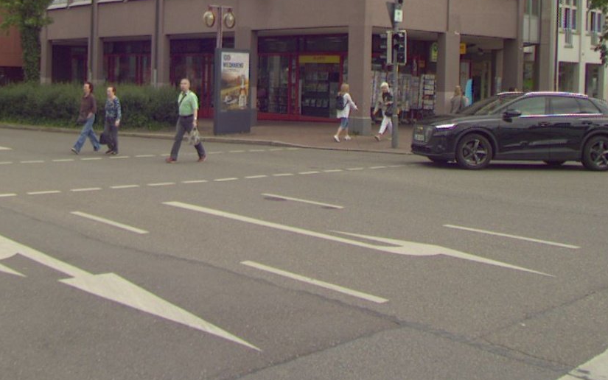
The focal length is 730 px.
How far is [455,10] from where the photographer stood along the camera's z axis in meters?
25.6

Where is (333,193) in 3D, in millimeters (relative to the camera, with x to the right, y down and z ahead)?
(403, 31, 10979)

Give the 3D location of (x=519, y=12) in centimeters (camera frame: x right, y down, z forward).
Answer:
(809, -652, 2886)

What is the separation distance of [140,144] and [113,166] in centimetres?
549

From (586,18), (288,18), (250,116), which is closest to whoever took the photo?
(288,18)

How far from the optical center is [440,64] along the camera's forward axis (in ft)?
84.5

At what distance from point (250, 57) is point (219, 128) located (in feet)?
15.1

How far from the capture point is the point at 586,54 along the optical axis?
44.4 meters

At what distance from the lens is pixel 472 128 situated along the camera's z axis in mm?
15921

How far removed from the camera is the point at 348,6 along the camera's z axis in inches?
894

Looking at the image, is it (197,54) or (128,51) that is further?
(128,51)

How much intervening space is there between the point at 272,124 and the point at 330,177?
13.3m

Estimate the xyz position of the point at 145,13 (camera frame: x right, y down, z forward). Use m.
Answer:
(-6.70, -7.19, 30.20)

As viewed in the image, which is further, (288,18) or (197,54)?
(197,54)

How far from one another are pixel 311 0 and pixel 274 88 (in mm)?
6356

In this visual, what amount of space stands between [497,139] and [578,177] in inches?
87.1

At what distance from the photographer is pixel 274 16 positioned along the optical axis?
24.9 m

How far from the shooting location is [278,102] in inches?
1166

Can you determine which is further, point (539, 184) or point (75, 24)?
point (75, 24)

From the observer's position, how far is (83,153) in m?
15.9

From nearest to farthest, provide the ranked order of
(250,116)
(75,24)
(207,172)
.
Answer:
(207,172) < (250,116) < (75,24)

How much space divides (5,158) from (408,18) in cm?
1424

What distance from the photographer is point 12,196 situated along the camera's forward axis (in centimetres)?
945
